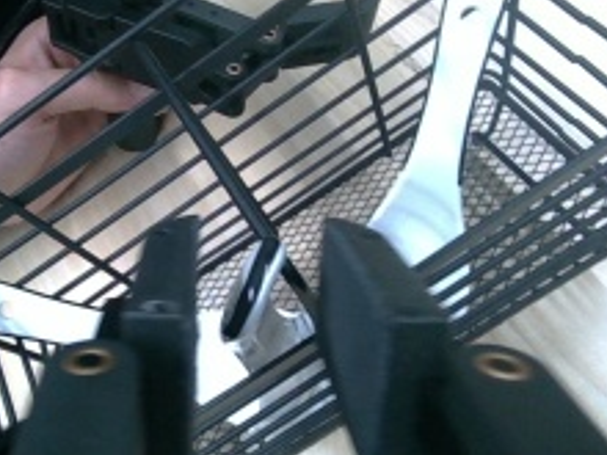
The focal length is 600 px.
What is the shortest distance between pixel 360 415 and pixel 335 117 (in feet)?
0.735

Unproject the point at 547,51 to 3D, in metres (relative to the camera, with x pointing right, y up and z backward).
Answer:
(0.105, 0.078, -0.284)

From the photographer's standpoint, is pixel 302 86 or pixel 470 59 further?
pixel 302 86

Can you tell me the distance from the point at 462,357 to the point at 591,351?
17.9 centimetres

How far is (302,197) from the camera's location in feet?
0.902

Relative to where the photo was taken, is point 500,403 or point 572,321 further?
point 572,321

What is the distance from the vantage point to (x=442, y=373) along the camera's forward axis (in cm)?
7.6

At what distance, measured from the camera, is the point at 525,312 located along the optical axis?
0.797ft

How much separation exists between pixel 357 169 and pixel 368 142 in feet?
0.056

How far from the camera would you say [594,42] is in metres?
0.280

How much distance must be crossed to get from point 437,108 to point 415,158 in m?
0.016

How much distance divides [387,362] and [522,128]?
0.211m

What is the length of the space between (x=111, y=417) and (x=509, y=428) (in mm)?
40

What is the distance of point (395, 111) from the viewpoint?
0.271 meters

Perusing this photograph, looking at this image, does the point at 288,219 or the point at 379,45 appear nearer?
the point at 288,219

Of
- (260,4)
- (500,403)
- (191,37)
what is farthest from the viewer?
(260,4)

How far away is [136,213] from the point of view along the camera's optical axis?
0.300 metres

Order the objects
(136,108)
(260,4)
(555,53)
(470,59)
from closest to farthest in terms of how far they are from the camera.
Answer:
(136,108), (470,59), (555,53), (260,4)

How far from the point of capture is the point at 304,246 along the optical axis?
27.0 cm

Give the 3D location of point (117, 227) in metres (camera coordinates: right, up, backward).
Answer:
(-0.096, 0.000, -0.299)

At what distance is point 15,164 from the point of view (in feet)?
0.784

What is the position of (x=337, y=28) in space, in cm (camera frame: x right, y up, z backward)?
(1.2, 7.4, -22.7)

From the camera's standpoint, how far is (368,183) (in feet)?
0.910
